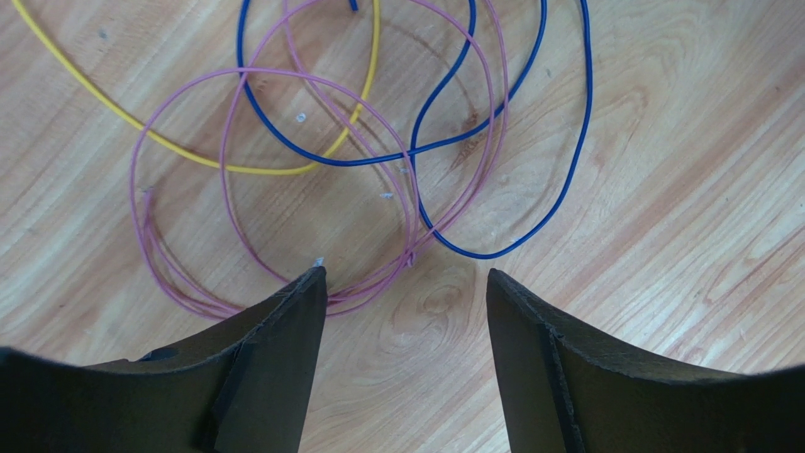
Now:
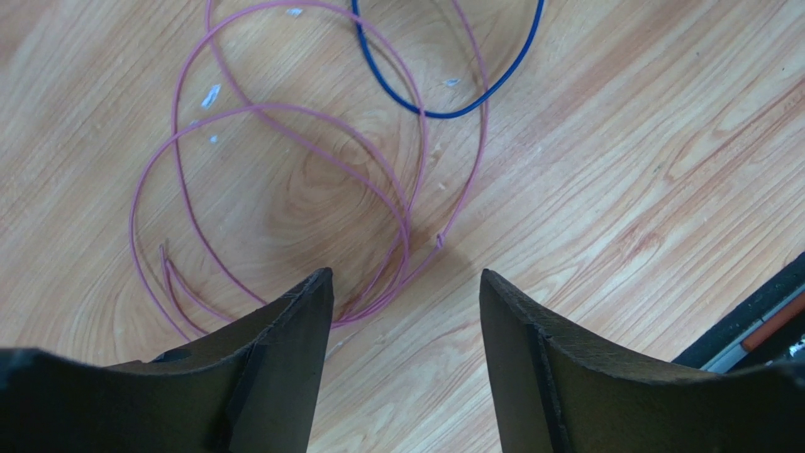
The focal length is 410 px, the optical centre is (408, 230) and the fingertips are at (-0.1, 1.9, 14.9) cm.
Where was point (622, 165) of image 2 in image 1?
[666, 294]
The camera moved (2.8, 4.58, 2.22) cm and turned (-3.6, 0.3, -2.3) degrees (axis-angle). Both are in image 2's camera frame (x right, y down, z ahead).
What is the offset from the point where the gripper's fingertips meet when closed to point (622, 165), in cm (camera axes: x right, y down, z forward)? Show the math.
In image 1: (666, 294)
Lens distortion: small
Without the rotation = (666, 294) rotated by (3.6, -0.3, 2.3) degrees = (659, 278)
Shift in y = 278 − 165 = 113 px
Pixels from centre = 278 − 230 = 48 px
Depth = (focal length × move down − pixels from centre × move ahead) / shift = (410 × 4.58 − 48 × 2.22) / 113 = (1877.8 − 106.56) / 113 = 1771.24 / 113 = 15.7 cm
Right of the camera = (x − centre x) × depth / focal length = (622 − 408) × 15.7 / 410 = 8.2 cm
Down from the camera = (y − centre y) × depth / focal length = (165 − 230) × 15.7 / 410 = -2.5 cm
Offset = (right, down, depth) − fingertips = (8.2, -2.5, 15.7) − (-0.1, 1.9, 14.9) = (8.3, -4.4, 0.8) cm
If I closed now, would that point be between the fingertips? no
